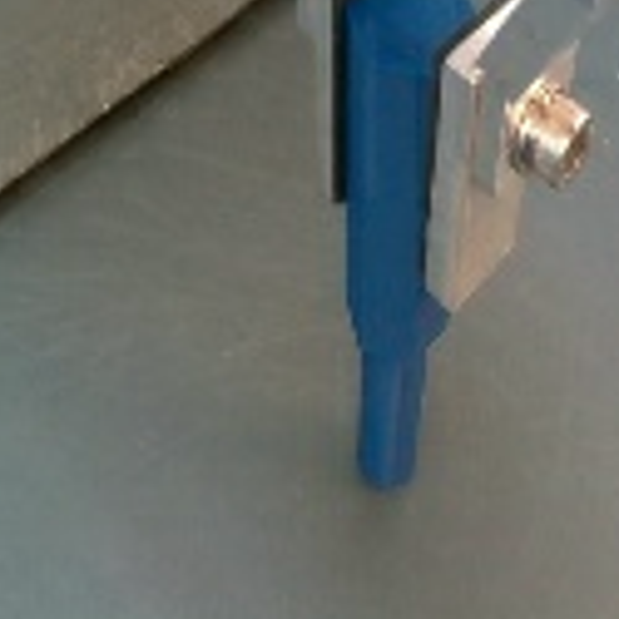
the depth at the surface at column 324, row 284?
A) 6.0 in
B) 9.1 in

B) 9.1 in

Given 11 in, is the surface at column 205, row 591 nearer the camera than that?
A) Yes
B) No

A) Yes

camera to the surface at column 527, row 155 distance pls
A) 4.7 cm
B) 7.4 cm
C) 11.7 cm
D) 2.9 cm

C) 11.7 cm

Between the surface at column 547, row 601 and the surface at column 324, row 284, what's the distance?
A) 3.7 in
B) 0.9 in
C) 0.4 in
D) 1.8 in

A) 3.7 in

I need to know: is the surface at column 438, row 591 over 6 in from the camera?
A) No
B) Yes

B) Yes

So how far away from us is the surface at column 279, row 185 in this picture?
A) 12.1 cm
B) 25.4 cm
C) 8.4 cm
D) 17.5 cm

B) 25.4 cm

